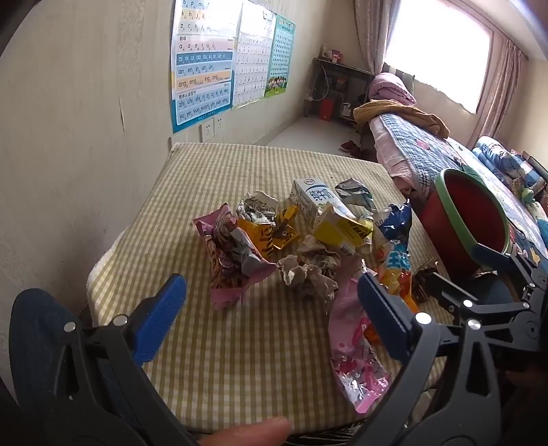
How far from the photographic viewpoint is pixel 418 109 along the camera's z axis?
1147 mm

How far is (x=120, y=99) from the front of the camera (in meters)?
0.388

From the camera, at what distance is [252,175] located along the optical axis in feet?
1.331

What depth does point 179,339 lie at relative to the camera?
7.00 inches

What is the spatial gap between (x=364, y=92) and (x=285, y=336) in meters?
2.736

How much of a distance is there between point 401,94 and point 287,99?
1.182 meters

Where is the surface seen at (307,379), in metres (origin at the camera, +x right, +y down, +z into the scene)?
(0.036, 0.166, 0.164)

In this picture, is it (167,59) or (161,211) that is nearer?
(161,211)

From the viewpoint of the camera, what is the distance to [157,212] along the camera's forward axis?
302 millimetres

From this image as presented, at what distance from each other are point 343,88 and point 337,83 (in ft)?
0.321

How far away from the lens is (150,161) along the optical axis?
599 millimetres

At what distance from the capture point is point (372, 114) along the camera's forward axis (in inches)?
49.42

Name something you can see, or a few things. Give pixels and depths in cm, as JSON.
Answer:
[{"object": "pink snack wrapper", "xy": [226, 257], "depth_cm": 20.8}, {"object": "white milk carton", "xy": [310, 201], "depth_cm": 31.1}, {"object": "crushed yellow carton", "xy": [341, 228], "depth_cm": 23.5}, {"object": "pink foil wrapper", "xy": [353, 347], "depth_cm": 17.0}, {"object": "bed", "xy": [428, 151], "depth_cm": 66.8}, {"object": "checkered table", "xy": [212, 360], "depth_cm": 16.8}]

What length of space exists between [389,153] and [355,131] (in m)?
1.758

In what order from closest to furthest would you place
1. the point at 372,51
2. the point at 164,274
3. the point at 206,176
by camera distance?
the point at 164,274
the point at 206,176
the point at 372,51

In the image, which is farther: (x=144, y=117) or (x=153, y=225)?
(x=144, y=117)

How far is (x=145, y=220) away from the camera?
286 millimetres

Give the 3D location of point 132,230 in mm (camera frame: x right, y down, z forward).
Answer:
(-212, 23, 268)
